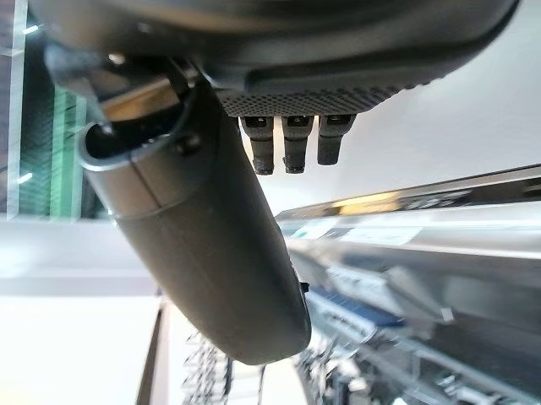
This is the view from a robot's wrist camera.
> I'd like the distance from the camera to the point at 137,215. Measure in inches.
It's roughly 2.4 in from the lens.
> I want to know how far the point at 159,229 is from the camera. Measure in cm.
Around 6.3 cm.
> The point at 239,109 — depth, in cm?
I'd say 8.0 cm.
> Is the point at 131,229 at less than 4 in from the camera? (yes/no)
Yes.
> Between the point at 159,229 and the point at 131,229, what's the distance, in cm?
Roughly 0.8 cm in a straight line.
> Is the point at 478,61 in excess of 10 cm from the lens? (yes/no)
Yes.
